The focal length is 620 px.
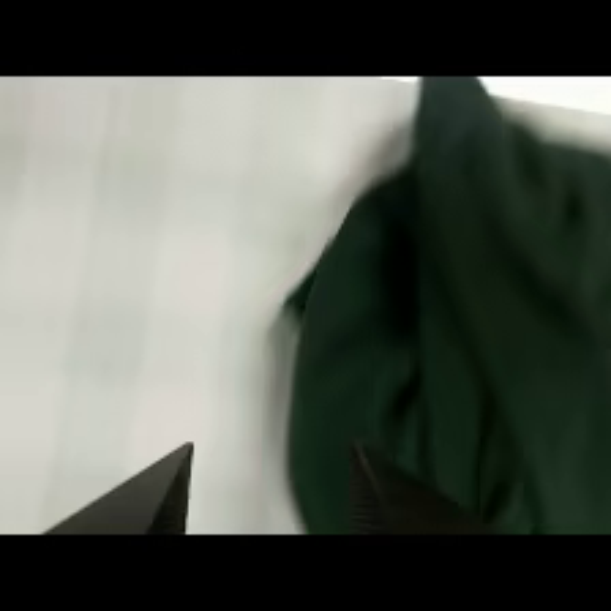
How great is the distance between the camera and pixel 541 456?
1.085 ft

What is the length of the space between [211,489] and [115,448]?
5.5 cm

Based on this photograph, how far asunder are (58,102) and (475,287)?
0.247m

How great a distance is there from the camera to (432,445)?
1.101ft

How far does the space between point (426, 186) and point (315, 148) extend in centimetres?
6.6

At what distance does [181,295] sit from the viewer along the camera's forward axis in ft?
1.125

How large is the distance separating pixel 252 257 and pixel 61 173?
0.371 ft

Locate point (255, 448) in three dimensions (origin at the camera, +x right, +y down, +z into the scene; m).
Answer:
(-0.006, 0.059, 0.339)

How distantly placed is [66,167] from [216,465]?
181 mm

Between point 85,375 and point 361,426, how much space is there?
0.493 feet

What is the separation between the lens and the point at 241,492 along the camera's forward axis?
1.100ft

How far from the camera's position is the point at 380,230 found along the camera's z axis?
0.347 m

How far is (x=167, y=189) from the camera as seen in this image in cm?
34.4

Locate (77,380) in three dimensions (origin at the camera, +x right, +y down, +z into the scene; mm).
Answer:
(-100, 22, 334)

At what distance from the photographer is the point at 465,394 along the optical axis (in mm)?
335

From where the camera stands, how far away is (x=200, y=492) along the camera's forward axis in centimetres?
33.4

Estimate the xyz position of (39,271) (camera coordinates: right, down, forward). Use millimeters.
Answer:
(-121, -37, 337)

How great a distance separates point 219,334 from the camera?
34.4cm
